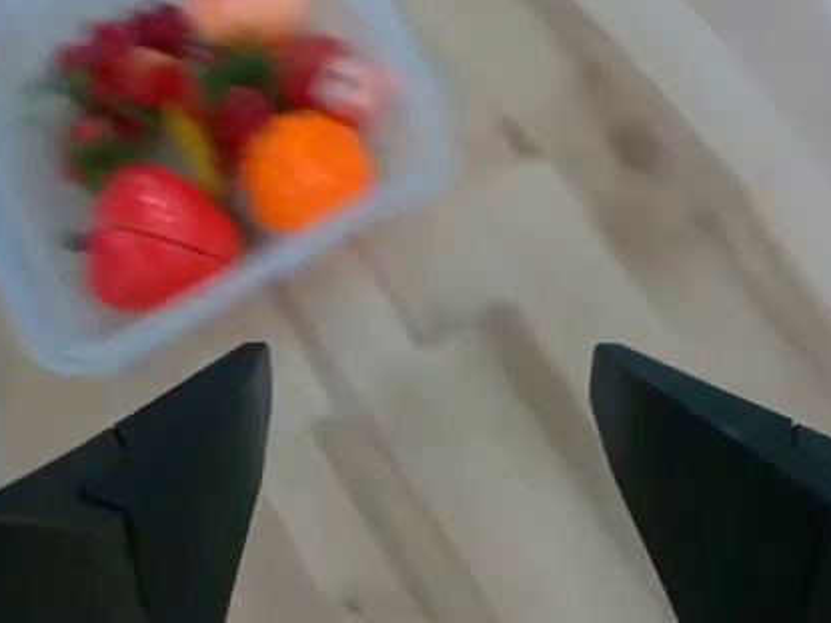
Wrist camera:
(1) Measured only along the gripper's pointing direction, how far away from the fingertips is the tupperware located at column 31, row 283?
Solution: 12.1 cm
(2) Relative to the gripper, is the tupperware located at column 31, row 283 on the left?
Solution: yes
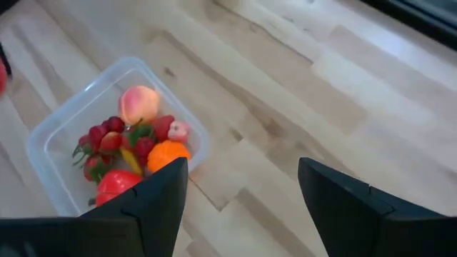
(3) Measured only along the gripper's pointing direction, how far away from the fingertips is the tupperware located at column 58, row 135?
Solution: 17.2 cm
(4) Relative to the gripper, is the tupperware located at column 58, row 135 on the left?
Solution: yes
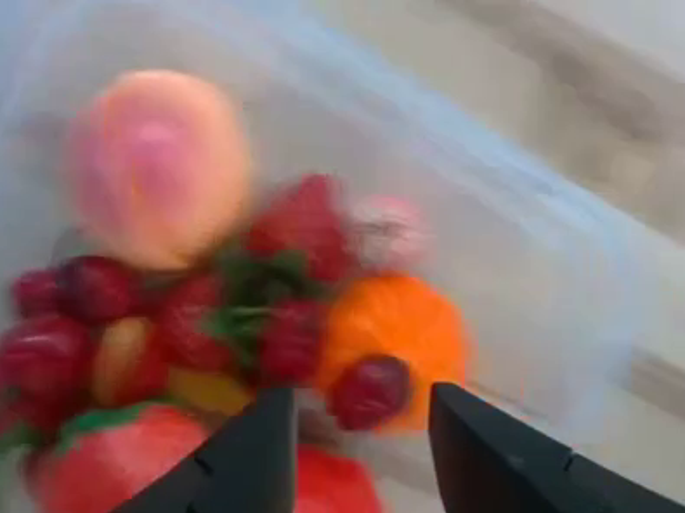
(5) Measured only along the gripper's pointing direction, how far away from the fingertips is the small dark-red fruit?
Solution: 5.4 cm
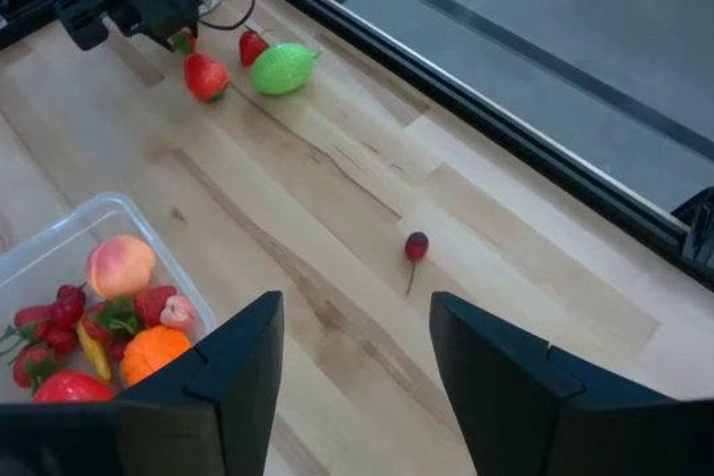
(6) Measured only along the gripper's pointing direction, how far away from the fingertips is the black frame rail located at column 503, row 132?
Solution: 32.9 cm
